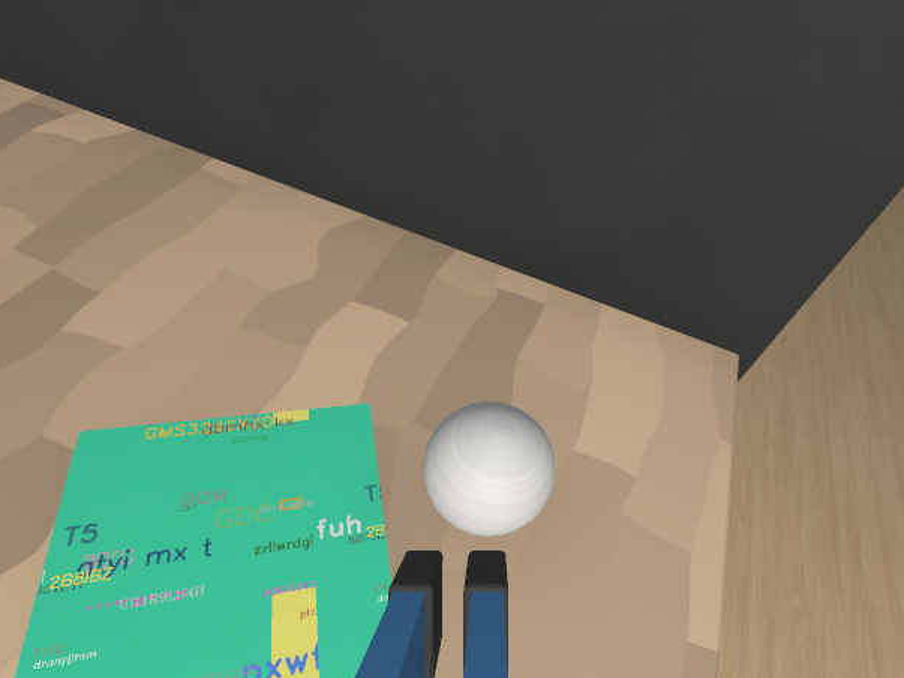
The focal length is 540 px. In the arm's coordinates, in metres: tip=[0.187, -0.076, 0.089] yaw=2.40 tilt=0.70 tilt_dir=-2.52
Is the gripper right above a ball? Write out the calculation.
Ball: pixel (489, 468)
Where the gripper would land if lowered vertically: (430, 658)
Gap right in the picture ~ 0.014 m
Gap up in the picture ~ 0.055 m
Picture right, in the arm's axes = (cos(yaw), sin(yaw)) = (cos(2.40), sin(2.40)) = (-0.737, 0.675)
Picture up, in the arm's axes = (-sin(yaw), cos(yaw)) = (-0.675, -0.737)
Move = gap right * picture right + gap up * picture up = 0.014 * (-0.737, 0.675) + 0.055 * (-0.675, -0.737) = (-0.047, -0.031) m
Goal = tip + move = (0.187, -0.076) + (-0.047, -0.031) = (0.140, -0.107) m
Length of the move = sqrt((-0.047)**2 + (-0.031)**2) = 0.056 m
Lined up (within 0.02 m)? 0.056 >= 0.02, so no
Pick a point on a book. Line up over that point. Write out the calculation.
Book: pixel (210, 570)
Where the gripper would land if lowered vertically: (430, 658)
Gap right in the picture ~ -0.086 m
Gap up in the picture ~ 0.024 m
Picture right, in the arm's axes = (cos(yaw), sin(yaw)) = (cos(2.40), sin(2.40)) = (-0.737, 0.675)
Picture up, in the arm's axes = (-sin(yaw), cos(yaw)) = (-0.675, -0.737)
Move = gap right * picture right + gap up * picture up = -0.086 * (-0.737, 0.675) + 0.024 * (-0.675, -0.737) = (0.047, -0.076) m
Goal = tip + move = (0.187, -0.076) + (0.047, -0.076) = (0.234, -0.152) m
Length of the move = sqrt(0.047**2 + (-0.076)**2) = 0.089 m
Lined up to begin with (within 0.02 m)? 0.089 >= 0.02, so no
